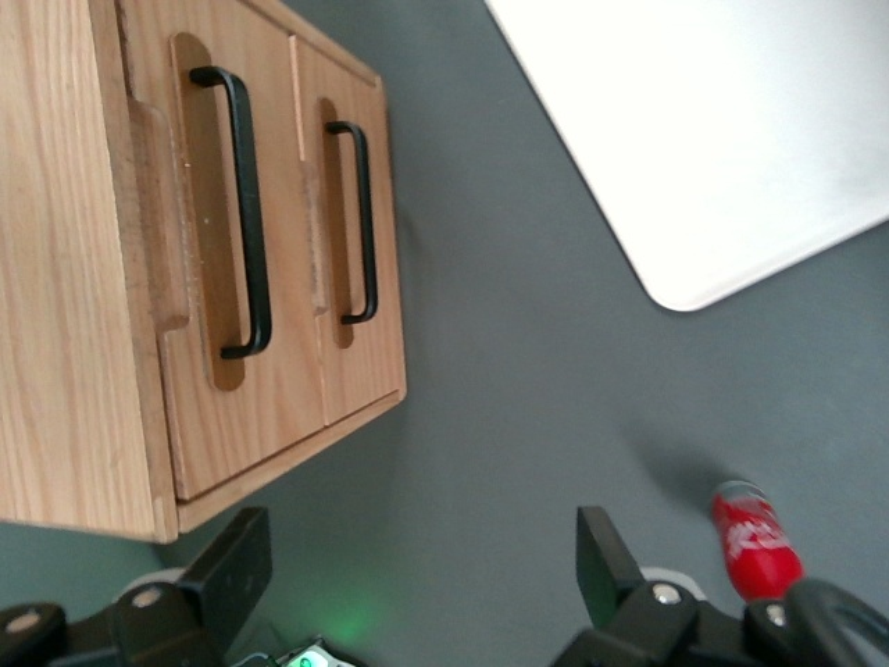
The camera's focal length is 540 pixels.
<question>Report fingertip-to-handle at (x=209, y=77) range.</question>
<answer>About 27.9 centimetres straight-line.</answer>
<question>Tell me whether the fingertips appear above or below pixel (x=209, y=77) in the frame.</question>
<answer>The fingertips appear below pixel (x=209, y=77) in the frame.</answer>
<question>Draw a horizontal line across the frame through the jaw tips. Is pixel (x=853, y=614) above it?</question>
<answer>No.</answer>
